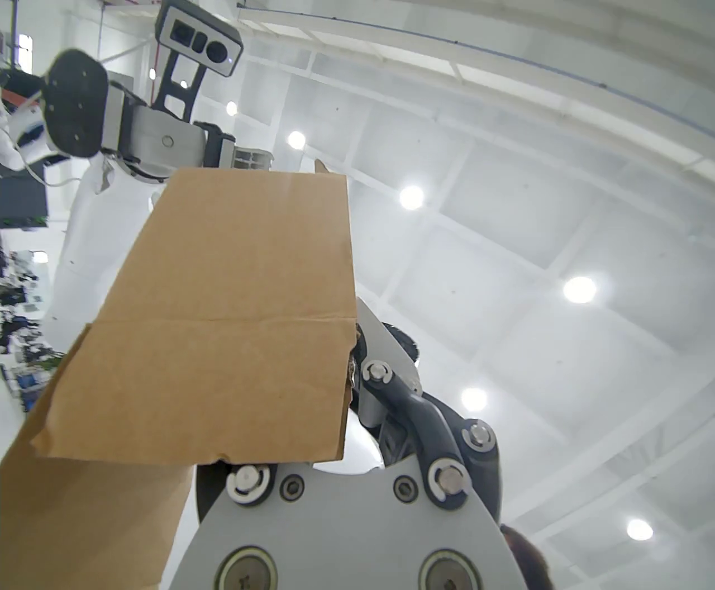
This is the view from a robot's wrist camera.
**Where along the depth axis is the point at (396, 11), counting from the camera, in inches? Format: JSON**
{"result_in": 156.5}

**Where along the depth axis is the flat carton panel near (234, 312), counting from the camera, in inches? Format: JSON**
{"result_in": 3.2}

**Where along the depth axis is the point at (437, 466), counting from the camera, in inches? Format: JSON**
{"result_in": 2.5}

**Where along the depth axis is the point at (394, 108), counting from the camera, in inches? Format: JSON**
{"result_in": 193.3}

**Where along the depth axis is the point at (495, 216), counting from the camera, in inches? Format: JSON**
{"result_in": 179.0}

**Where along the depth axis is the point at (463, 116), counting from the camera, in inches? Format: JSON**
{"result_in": 173.6}

